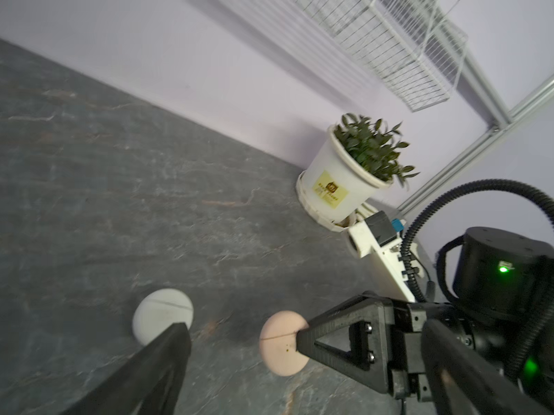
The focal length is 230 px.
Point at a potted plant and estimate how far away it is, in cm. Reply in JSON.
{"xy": [355, 166], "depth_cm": 40.6}
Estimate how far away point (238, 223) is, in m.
0.362
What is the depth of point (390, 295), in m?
0.238
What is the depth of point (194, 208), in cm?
33.3
